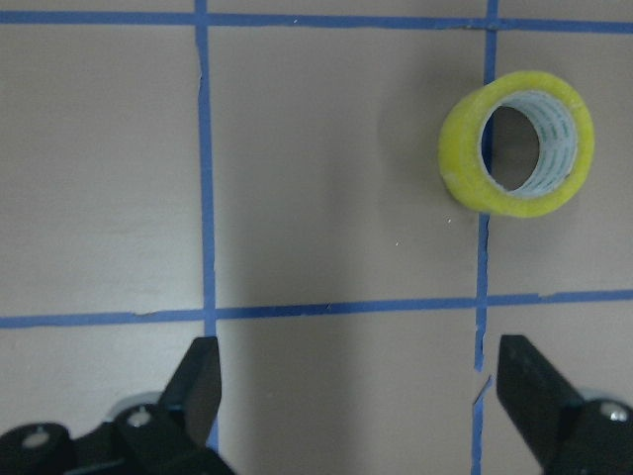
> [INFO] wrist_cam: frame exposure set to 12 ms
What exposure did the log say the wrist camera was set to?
The log says the exposure was set to 12 ms.
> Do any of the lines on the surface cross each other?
Yes, some of the lines cross each other.
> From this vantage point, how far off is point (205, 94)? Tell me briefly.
It's about 14.8 inches away.
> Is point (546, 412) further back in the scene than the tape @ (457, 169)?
no
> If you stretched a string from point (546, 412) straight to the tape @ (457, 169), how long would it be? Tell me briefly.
10.6 inches
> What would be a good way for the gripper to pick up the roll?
Pinch its outer sides gently
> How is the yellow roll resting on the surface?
Lying flat, hole facing up
